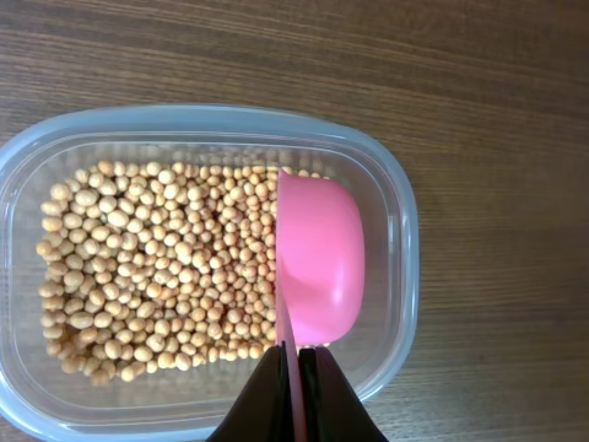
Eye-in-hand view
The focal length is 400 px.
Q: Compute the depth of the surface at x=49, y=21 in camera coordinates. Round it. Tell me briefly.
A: Roughly 19 cm.
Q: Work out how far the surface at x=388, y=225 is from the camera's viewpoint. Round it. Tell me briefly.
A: The surface at x=388, y=225 sits about 17 cm away.
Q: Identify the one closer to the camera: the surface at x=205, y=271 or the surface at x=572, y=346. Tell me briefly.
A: Pretty sure it's the surface at x=205, y=271.
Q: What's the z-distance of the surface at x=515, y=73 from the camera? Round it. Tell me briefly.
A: 26 cm.
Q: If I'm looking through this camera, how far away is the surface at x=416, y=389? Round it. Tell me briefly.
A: Somewhere near 25 cm.
